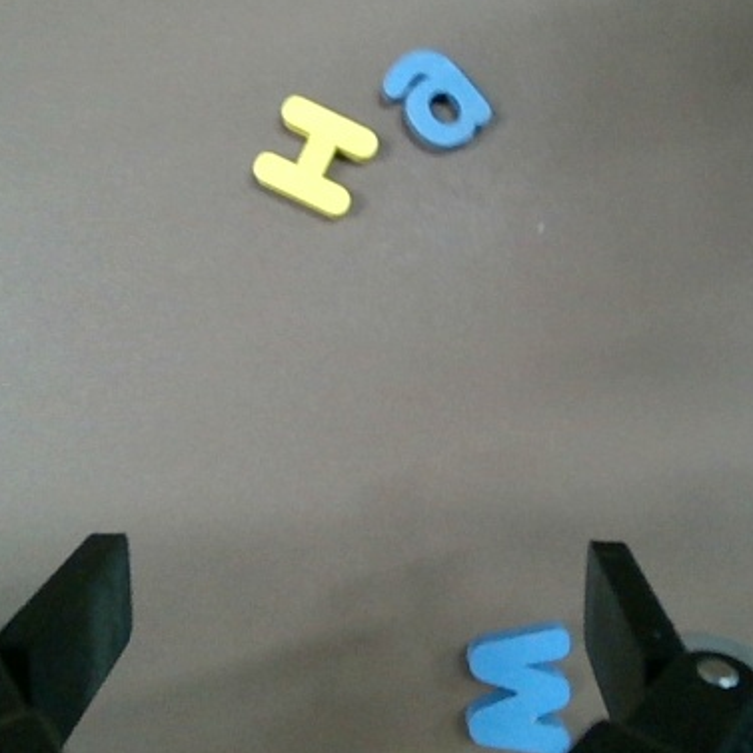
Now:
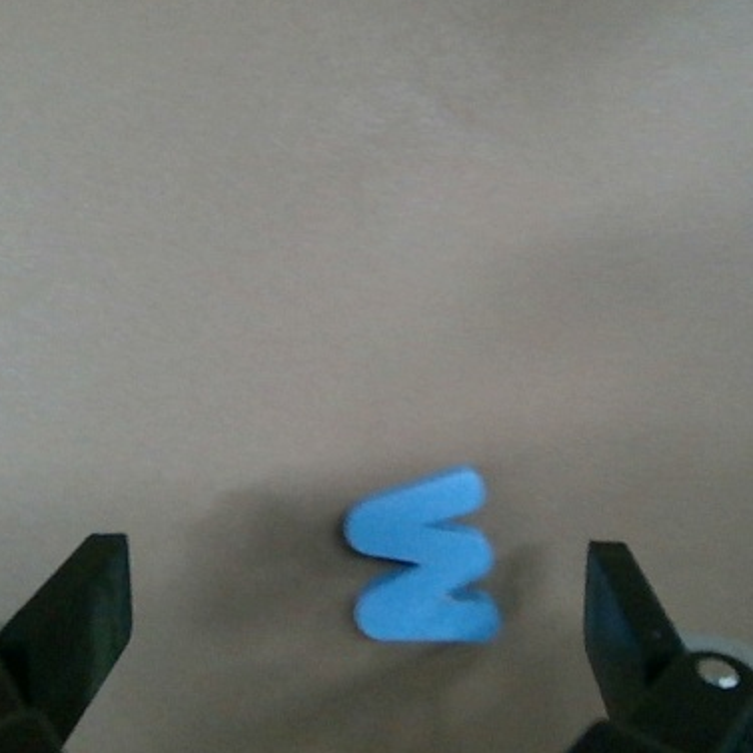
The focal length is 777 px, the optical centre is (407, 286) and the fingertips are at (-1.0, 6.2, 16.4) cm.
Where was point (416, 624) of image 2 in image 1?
[509, 737]
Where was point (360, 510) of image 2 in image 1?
[479, 646]
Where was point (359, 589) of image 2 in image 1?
[469, 704]
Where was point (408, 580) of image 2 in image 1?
[507, 703]
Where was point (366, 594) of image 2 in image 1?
[474, 709]
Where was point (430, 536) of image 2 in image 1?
[527, 673]
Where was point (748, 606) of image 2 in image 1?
out of view
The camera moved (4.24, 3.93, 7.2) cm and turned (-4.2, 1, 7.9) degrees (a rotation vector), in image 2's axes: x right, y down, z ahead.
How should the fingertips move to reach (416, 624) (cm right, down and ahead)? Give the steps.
Same point in image 1: (509, 737)
Lens distortion: small
Corrected for the turn = (509, 737) rotated by (4.2, -1, -7.9) degrees = (546, 647)
Parallax in x = 546 - 416 = 130 px
Pixels from centre = 546 - 407 = 139 px
Depth = (focal length × move right - pixels from centre × move ahead) / parallax = (777 × 4.24 - 139 × 7.2) / 130 = (3294.48 - 1000.8) / 130 = 2293.68 / 130 = 17.6 cm
Right of the camera = (x - centre x) × depth / focal length = (416 - 407) × 17.6 / 777 = 0.2 cm
Down from the camera = (y - centre y) × depth / focal length = (624 - 286) × 17.6 / 777 = 7.7 cm
From the fingertips = (right, down, depth) - fingertips = (0.2, 7.7, 17.6) - (-1.0, 6.2, 16.4) = (1.2, 1.5, 1.2) cm
Between the fingers? maybe
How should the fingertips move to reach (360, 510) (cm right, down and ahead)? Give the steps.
Same point in image 1: (479, 646)
Lens distortion: small
Corrected for the turn = (479, 646) rotated by (4.2, -1, -7.9) degrees = (507, 567)
Parallax in x = 507 - 360 = 147 px
Pixels from centre = 507 - 407 = 100 px
Depth = (focal length × move right - pixels from centre × move ahead) / parallax = (777 × 4.24 - 100 × 7.2) / 147 = (3294.48 - 720) / 147 = 2574.48 / 147 = 17.5 cm
Right of the camera = (x - centre x) × depth / focal length = (360 - 407) × 17.5 / 777 = -1.1 cm
Down from the camera = (y - centre y) × depth / focal length = (510 - 286) × 17.5 / 777 = 5.0 cm
From the fingertips = (right, down, depth) - fingertips = (-1.1, 5.0, 17.5) - (-1.0, 6.2, 16.4) = (-0.1, -1.2, 1.1) cm
Between the fingers? maybe
